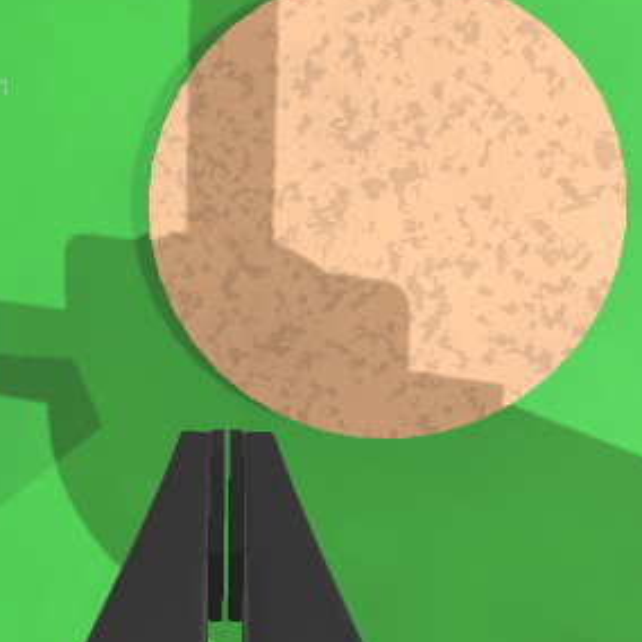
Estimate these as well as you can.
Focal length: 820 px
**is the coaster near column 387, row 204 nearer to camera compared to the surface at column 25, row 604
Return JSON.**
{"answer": true}

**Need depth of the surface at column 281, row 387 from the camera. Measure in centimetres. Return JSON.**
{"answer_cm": 16.7}

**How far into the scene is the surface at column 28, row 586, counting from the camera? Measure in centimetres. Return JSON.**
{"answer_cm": 18.7}

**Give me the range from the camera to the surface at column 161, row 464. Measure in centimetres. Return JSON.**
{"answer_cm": 17.8}

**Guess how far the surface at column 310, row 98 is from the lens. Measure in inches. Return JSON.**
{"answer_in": 6.1}

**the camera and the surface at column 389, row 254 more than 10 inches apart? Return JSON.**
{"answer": false}

